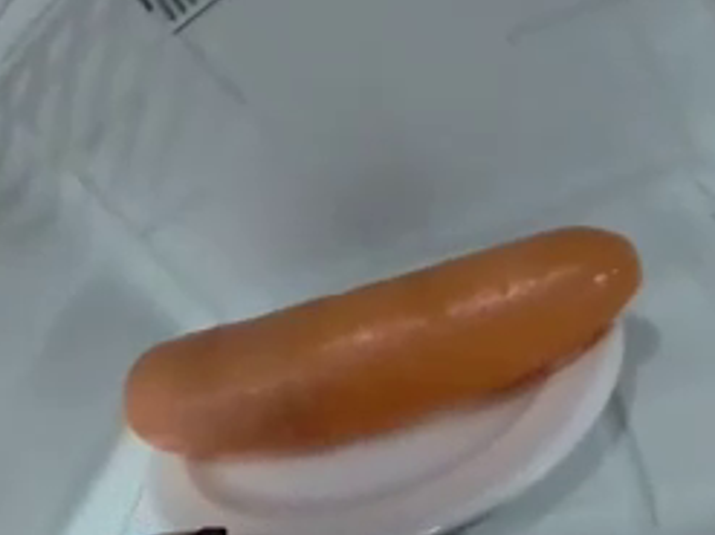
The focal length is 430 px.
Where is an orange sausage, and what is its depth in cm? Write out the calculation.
Position in the image: (374, 360)
Edge pixels: (367, 286), (406, 422)
Apparent size = √((406 - 367)² + (422 - 286)²) = 141 px
Real size ≈ 3.9 cm
Distance = focal length · real size / apparent size = 430 · 3.9 / 141 = 11.9 cm
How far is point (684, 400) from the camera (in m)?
0.094
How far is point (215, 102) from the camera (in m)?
0.166
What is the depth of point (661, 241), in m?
0.131
